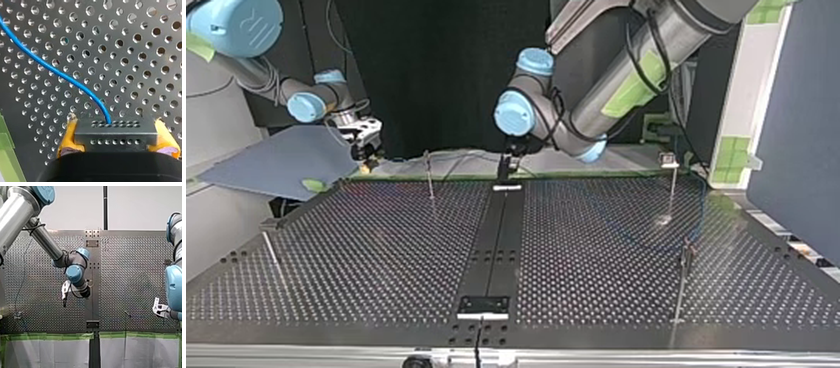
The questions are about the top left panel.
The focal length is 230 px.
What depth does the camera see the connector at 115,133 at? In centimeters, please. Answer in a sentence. The estimated depth of the connector at 115,133 from the camera is 10.7 cm.
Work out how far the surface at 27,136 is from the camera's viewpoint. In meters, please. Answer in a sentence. The surface at 27,136 is at a depth of 0.326 m.
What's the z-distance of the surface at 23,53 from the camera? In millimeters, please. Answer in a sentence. In camera coordinates, the surface at 23,53 has a depth of 284 mm.
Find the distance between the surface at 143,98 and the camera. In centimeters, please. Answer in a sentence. In camera coordinates, the surface at 143,98 has a depth of 25.8 cm.
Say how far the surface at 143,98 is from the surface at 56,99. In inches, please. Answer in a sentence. Between the surface at 143,98 and the surface at 56,99, the distance is 4.3 in.
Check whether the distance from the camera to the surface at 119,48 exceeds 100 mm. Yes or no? yes
